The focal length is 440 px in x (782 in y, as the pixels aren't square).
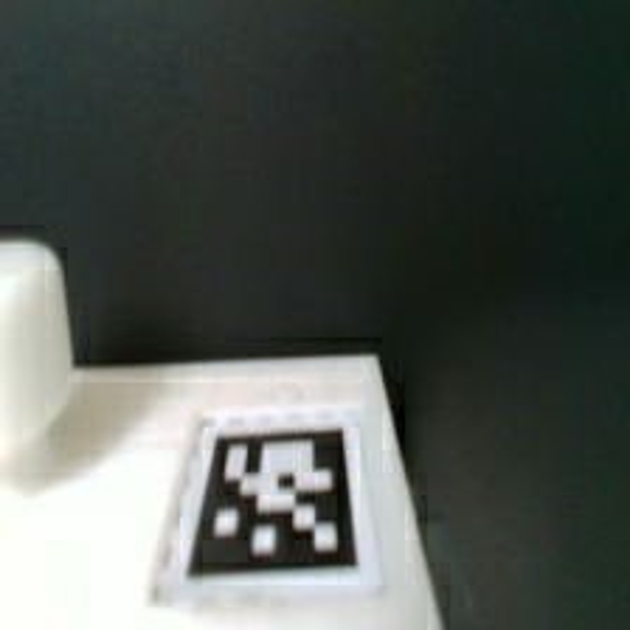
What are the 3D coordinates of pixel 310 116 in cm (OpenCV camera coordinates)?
(-0.2, -2.0, 8.3)

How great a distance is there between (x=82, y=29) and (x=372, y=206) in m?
0.055

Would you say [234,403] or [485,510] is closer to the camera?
[234,403]

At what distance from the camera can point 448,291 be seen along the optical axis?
8.9 centimetres

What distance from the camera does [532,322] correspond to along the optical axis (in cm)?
9.1

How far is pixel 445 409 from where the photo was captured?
0.306 feet

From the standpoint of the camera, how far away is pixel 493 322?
91 millimetres

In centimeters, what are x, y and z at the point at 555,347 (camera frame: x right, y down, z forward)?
(4.9, 0.4, 9.2)

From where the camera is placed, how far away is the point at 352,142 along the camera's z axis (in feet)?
0.275

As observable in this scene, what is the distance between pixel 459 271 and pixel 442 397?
0.015 m

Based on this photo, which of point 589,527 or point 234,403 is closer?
point 234,403

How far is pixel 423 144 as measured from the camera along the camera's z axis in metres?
0.085

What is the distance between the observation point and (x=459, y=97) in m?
0.084

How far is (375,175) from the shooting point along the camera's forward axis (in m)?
0.085

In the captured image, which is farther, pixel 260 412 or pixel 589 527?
pixel 589 527

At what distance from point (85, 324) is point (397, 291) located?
6.1 centimetres

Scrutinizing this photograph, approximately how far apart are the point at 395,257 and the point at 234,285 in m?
0.032

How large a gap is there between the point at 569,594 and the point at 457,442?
0.035 metres

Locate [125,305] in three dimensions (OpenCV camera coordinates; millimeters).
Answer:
(-38, -1, 87)

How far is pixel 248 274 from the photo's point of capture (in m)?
0.087
